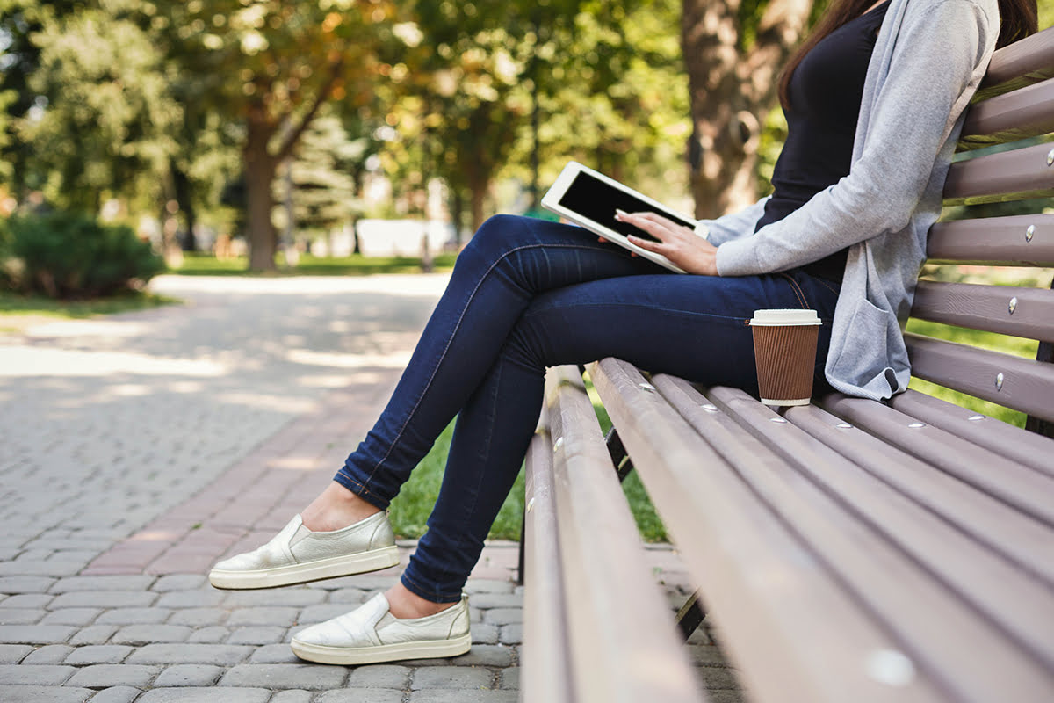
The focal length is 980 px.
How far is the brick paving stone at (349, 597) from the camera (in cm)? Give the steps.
Edges: (329, 595), (369, 595)
Actual span ≈ 12.0 cm
Apparent span = 369 - 329 = 40 px
Depth = focal length · actual span / apparent span = 980 · 12.0 / 40 = 294.0 cm
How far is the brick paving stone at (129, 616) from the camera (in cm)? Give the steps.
Edges: (98, 617), (169, 615)
Actual span ≈ 20.2 cm
Apparent span = √((169 - 98)² + (617 - 615)²) = 71 px
Depth = focal length · actual span / apparent span = 980 · 20.2 / 71 = 278.8 cm
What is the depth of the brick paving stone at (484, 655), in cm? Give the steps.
Edges: (453, 659), (515, 660)
Actual span ≈ 15.8 cm
Apparent span = √((515 - 453)² + (660 - 659)²) = 62 px
Depth = focal length · actual span / apparent span = 980 · 15.8 / 62 = 249.7 cm
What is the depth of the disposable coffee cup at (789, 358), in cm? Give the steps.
Edges: (784, 309), (784, 407)
Actual span ≈ 19.4 cm
Apparent span = 407 - 309 = 98 px
Depth = focal length · actual span / apparent span = 980 · 19.4 / 98 = 194.0 cm
